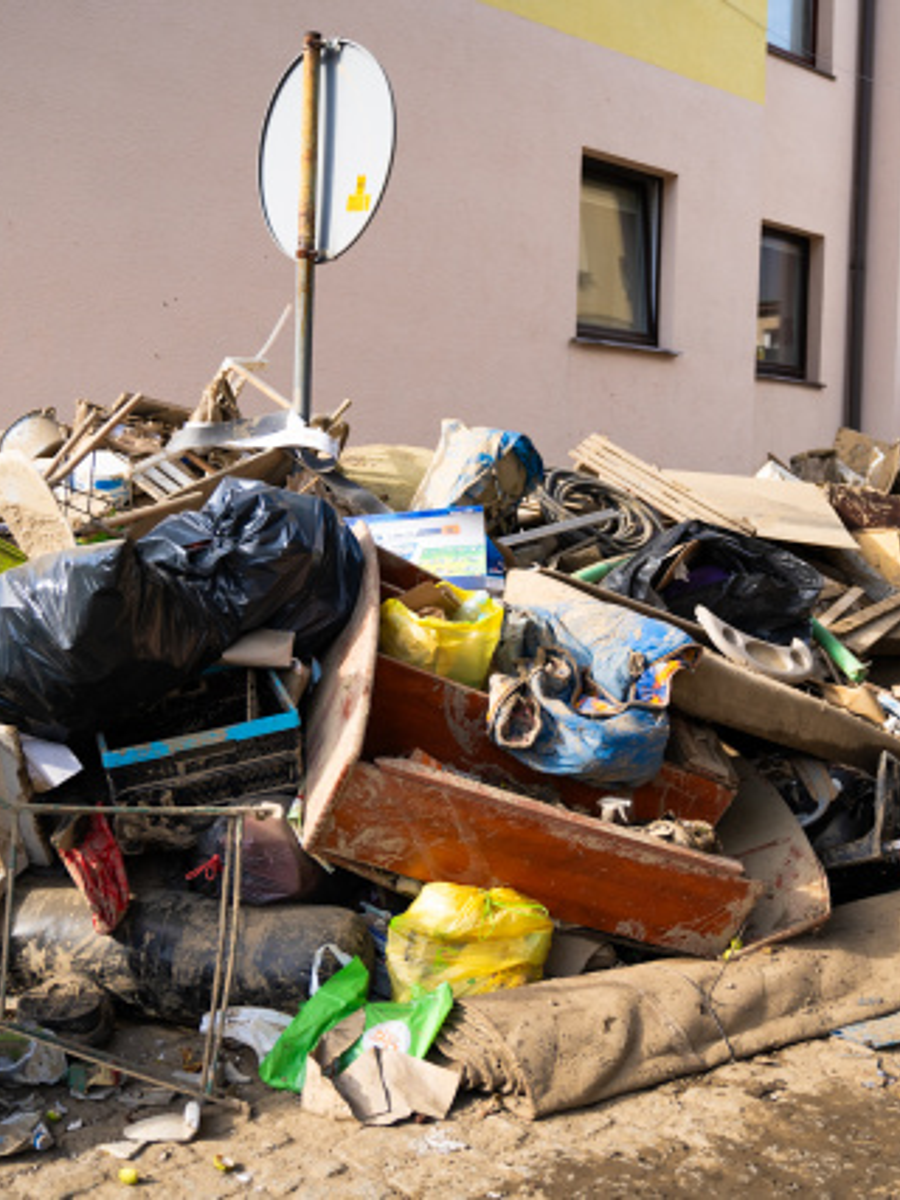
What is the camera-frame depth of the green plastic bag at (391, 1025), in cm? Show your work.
Edges: (341, 1066), (450, 987)
Actual size across the line of sight ≈ 31.3 cm
Apparent size = √((450 - 341)² + (1066 - 987)²) = 135 px
Focal length ≈ 1310 px
Depth = focal length × actual size / apparent size = 1310 × 31.3 / 135 = 303.7 cm
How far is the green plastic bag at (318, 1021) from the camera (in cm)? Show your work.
Edges: (363, 963), (271, 1087)
Actual size across the line of sight ≈ 36.4 cm
Apparent size = √((363 - 271)² + (1087 - 963)²) = 154 px
Depth = focal length × actual size / apparent size = 1310 × 36.4 / 154 = 309.6 cm
